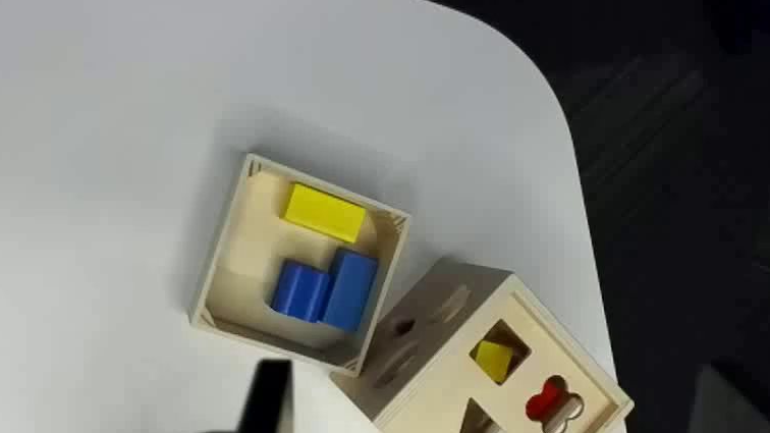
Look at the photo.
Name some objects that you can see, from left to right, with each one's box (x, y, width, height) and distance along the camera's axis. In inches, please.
- wooden shape sorter box: [190, 154, 219, 221]; 23.2 in
- blue block: [270, 260, 60, 62]; 22.4 in
- yellow block: [283, 183, 83, 60]; 22.1 in
- blue block: [320, 249, 58, 82]; 22.9 in
- yellow block: [475, 341, 38, 43]; 22.6 in
- red block: [526, 381, 36, 40]; 22.9 in

